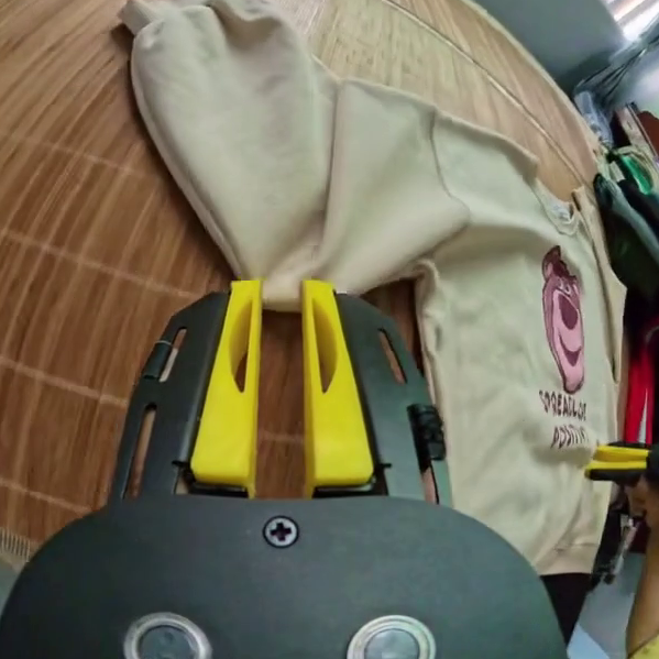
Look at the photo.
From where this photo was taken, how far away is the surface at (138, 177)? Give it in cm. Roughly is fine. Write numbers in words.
Fifteen centimetres.
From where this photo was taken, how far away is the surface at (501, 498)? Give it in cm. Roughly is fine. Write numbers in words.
Twenty-eight centimetres.
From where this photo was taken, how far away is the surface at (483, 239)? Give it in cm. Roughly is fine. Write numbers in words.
Thirty centimetres.
